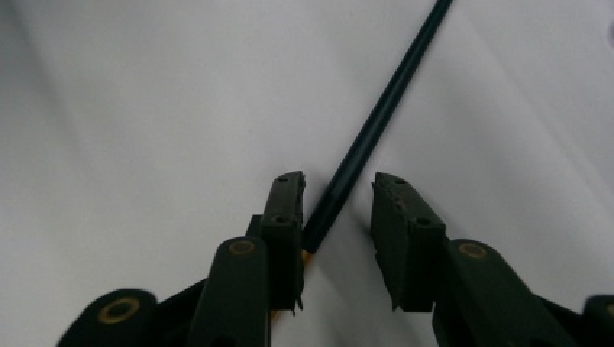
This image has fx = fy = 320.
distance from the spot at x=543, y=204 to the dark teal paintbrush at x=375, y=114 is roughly 0.06 m
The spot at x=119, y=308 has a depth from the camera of 0.05 m.
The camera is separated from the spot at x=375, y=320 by 0.11 m.
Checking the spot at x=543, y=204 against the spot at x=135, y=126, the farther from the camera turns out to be the spot at x=135, y=126.
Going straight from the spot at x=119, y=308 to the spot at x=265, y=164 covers 0.08 m.
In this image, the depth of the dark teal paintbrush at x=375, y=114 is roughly 0.12 m.
